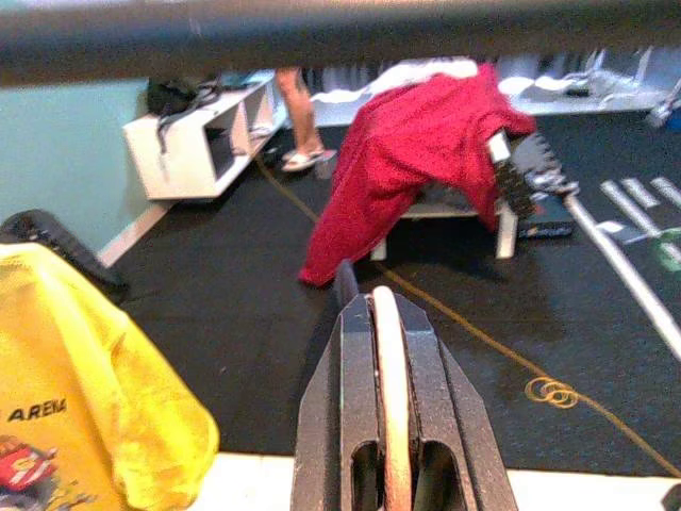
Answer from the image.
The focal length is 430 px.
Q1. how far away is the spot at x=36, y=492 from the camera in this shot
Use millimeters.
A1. 356 mm.

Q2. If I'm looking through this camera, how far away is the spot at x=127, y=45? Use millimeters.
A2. 110 mm.

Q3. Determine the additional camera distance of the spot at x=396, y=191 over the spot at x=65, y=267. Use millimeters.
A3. 846 mm.

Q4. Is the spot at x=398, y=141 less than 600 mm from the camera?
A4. No.

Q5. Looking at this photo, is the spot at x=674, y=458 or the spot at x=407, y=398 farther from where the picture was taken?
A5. The spot at x=674, y=458.

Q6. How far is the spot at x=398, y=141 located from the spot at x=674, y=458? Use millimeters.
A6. 949 mm.

